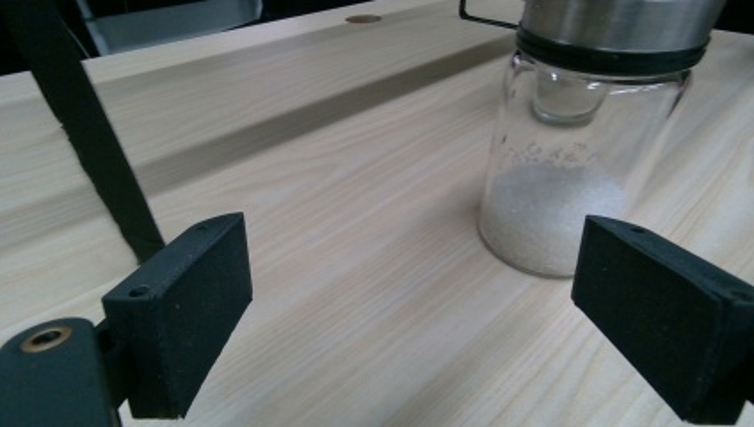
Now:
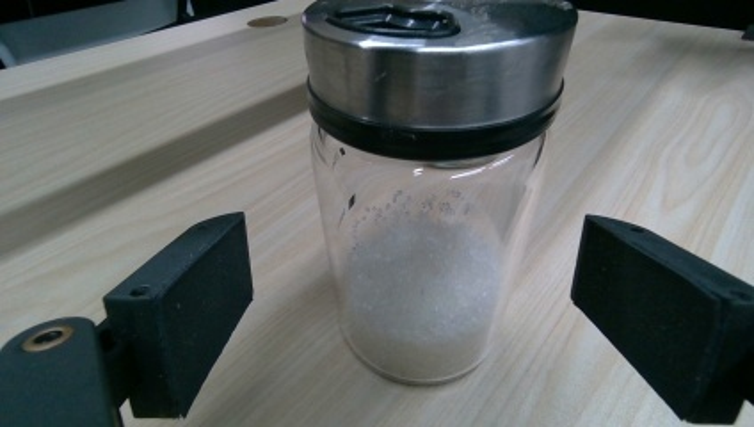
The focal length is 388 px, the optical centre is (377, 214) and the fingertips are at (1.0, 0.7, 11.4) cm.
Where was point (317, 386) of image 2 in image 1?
[468, 272]
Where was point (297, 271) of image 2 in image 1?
[436, 200]
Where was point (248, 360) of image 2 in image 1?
[409, 253]
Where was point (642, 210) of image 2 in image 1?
[730, 181]
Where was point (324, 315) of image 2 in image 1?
[465, 230]
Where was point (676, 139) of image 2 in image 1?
out of view
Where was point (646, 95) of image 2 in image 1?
[732, 94]
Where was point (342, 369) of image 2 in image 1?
[487, 263]
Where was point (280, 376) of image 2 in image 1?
[438, 264]
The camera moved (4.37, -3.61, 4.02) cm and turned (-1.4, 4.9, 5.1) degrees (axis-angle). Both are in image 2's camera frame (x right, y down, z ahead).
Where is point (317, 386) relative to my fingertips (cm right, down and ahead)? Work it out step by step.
Same point in image 1: (468, 272)
Lens distortion: small
With the camera's turn undone = (468, 272) rotated by (1.4, -4.9, -5.1) degrees = (438, 255)
Shift in y = 255 - 386 = -131 px
Pixels from centre = 255 - 214 = 41 px
Depth = (focal length * move down - pixels from centre * move ahead) / shift = (388 * (-3.61) - 41 * 4.02) / (-131) = (-1400.68 - 164.82) / (-131) = -1565.5 / (-131) = 12.0 cm
Right of the camera = (x - centre x) * depth / focal length = (317 - 377) * 12.0 / 388 = -1.9 cm
Down from the camera = (y - centre y) * depth / focal length = (386 - 214) * 12.0 / 388 = 5.3 cm
Offset = (right, down, depth) - fingertips = (-1.9, 5.3, 12.0) - (1.0, 0.7, 11.4) = (-2.9, 4.6, 0.6) cm
Is that point where the fingertips would close? no
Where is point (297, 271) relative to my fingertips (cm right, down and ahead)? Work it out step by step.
Same point in image 1: (436, 200)
Lens distortion: small
With the camera's turn undone = (436, 200) rotated by (1.4, -4.9, -5.1) degrees = (401, 187)
Shift in x = 401 - 297 = 104 px
Pixels from centre = 401 - 377 = 24 px
Depth = (focal length * move right - pixels from centre * move ahead) / shift = (388 * 4.37 - 24 * 4.02) / 104 = (1695.56 - 96.48) / 104 = 1599.08 / 104 = 15.4 cm
Right of the camera = (x - centre x) * depth / focal length = (297 - 377) * 15.4 / 388 = -3.2 cm
Down from the camera = (y - centre y) * depth / focal length = (271 - 214) * 15.4 / 388 = 2.3 cm
Offset = (right, down, depth) - fingertips = (-3.2, 2.3, 15.4) - (1.0, 0.7, 11.4) = (-4.2, 1.6, 4.0) cm
Is that point where the fingertips would close? no
